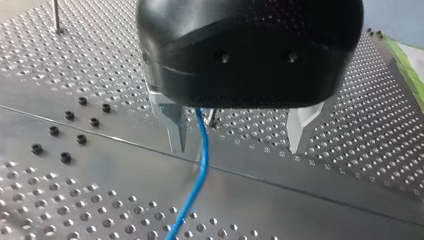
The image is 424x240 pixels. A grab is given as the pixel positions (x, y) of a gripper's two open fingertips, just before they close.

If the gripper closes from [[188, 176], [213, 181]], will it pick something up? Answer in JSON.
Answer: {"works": true}

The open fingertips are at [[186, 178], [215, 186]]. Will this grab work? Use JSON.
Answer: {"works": true}

